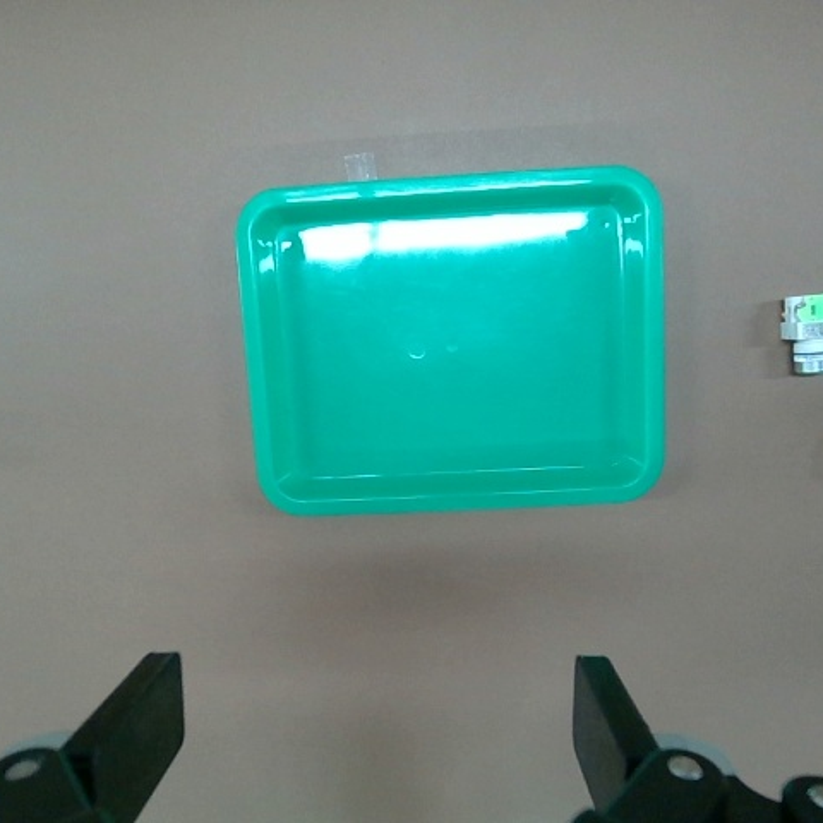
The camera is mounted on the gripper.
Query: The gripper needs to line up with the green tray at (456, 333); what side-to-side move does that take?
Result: 3.9 cm to the right, approximately.
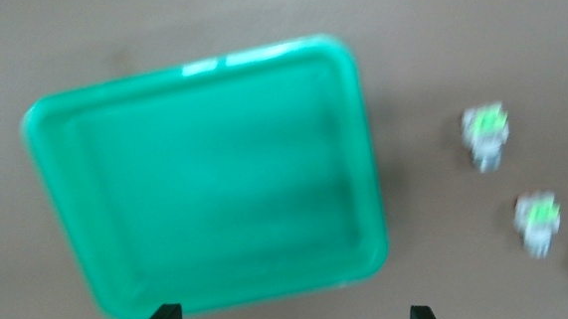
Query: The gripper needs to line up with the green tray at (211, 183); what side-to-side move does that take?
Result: 11.3 cm to the left, approximately.
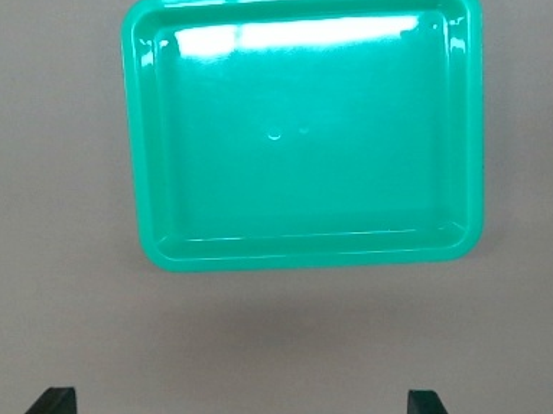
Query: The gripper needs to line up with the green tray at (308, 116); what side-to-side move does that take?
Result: 3.8 cm to the right, approximately.
